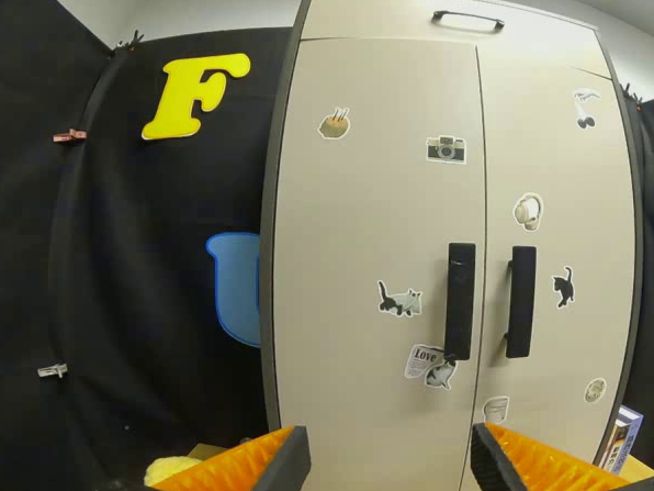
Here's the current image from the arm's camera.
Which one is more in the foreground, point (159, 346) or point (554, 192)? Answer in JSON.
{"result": "point (554, 192)"}
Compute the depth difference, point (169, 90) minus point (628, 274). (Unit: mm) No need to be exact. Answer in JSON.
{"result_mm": 574}
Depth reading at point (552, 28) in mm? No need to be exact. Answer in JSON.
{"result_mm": 370}
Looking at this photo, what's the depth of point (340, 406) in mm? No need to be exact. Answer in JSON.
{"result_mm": 386}
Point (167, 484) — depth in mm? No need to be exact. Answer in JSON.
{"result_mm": 83}
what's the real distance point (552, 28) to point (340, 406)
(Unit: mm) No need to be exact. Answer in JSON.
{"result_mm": 710}
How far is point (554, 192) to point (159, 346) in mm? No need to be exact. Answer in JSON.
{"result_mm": 944}
